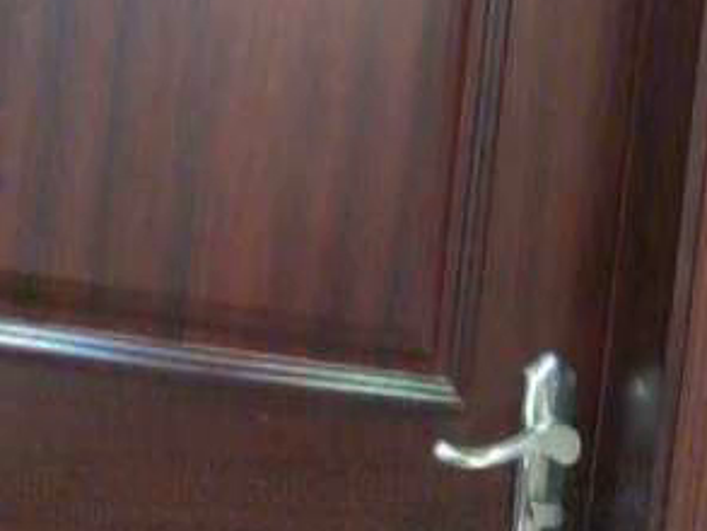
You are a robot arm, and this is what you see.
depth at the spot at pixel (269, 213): 0.616 m
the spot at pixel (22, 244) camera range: 0.596 m
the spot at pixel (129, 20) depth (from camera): 0.600 m
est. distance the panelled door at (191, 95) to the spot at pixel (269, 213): 0.088 m
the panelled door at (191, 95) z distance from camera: 0.607 m
